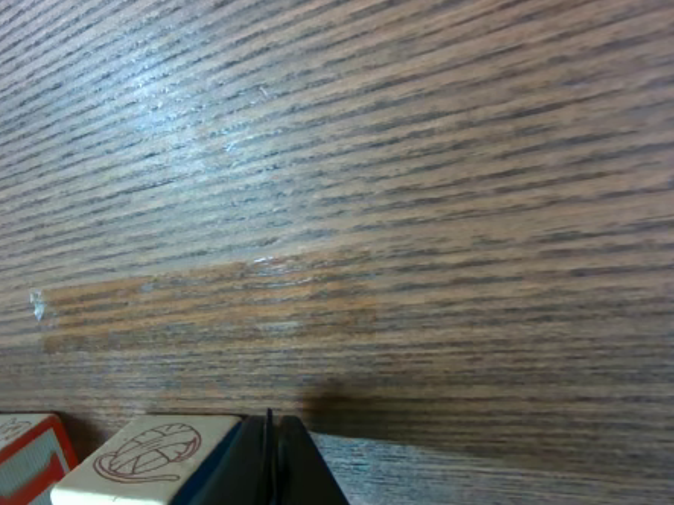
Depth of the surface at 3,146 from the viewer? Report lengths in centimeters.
~10.6 cm.

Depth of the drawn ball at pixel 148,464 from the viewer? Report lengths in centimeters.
~8.9 cm.

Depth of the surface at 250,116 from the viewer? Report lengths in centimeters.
~8.6 cm.

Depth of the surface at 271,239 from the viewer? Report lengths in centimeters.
~9.2 cm.

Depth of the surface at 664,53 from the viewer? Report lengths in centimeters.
~6.8 cm.

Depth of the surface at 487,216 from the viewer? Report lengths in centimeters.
~7.9 cm.

